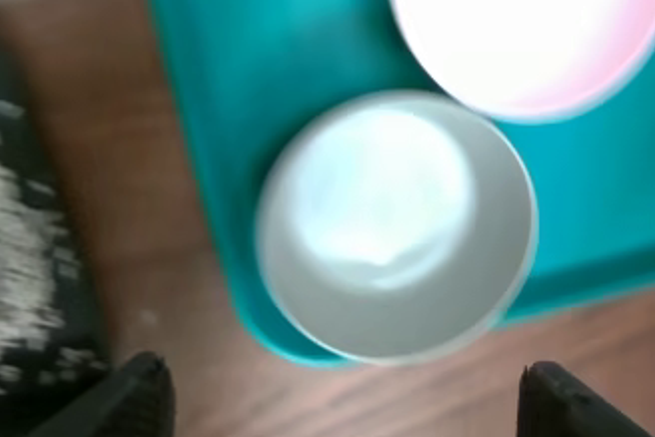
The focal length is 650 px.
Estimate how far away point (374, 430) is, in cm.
35.4
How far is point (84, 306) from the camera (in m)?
0.309
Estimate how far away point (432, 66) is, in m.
0.256
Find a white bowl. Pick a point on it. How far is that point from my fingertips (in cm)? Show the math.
Where the fingertips would meet: pixel (343, 387), depth ≈ 9.5 cm
White bowl: pixel (398, 208), depth ≈ 31.0 cm
Forward = object depth - fingertip depth = 31.0 - 9.5 = 21.5 cm
Right of the fingertips ≈ 2.4 cm
Down from the fingertips ≈ -1.0 cm
Total distance = √(forward² + right² + down²) = √(21.5² + 2.4² + (-1.0)²) = 21.7 cm
